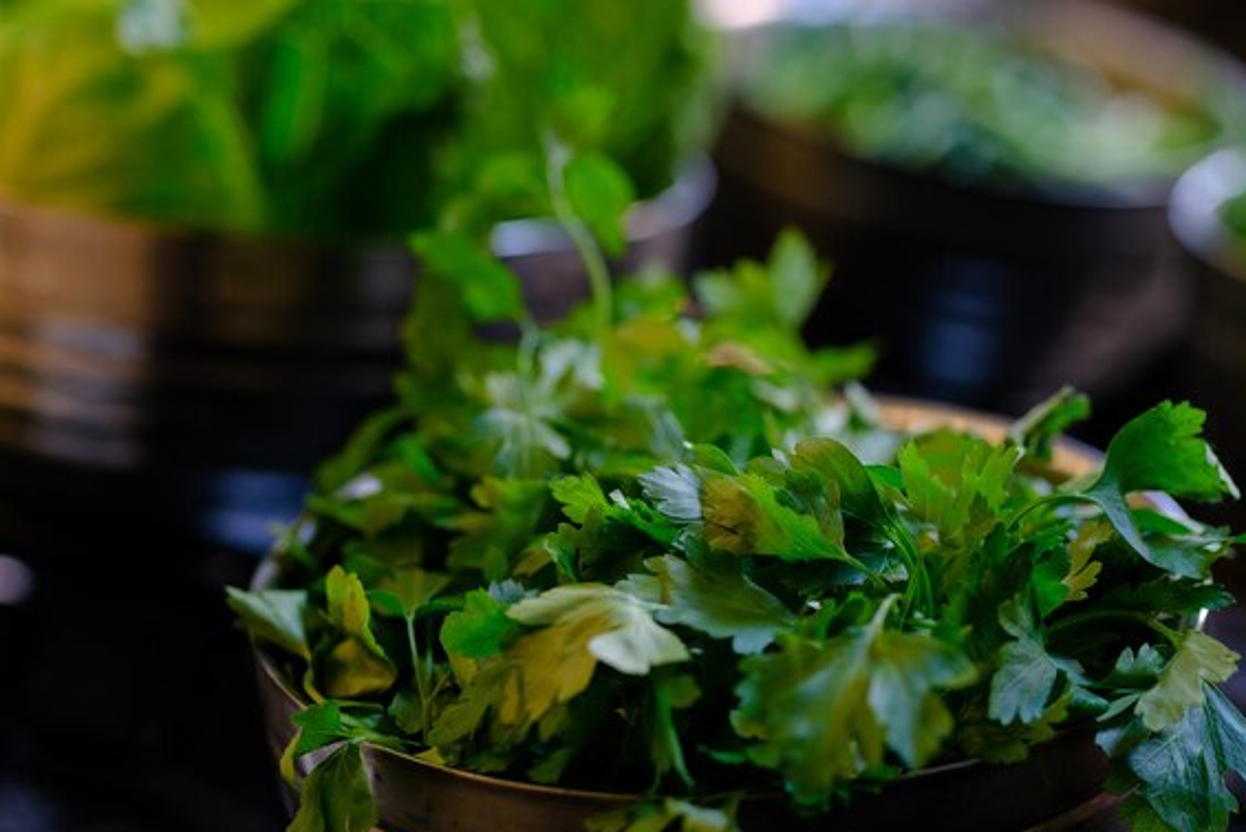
What is the distance between the camera and the parsley stem at x=578, y=235? Measure in cm. -> Approximately 72.4 cm.
The leafy greens in bowl at x=735, y=590 from the parsley stem at x=578, y=235, distance? Measure in cm. -> Approximately 17.8 cm.
From this vantage point, how far off is the leafy greens in bowl? Measure in cm. -> Approximately 57.3 cm.
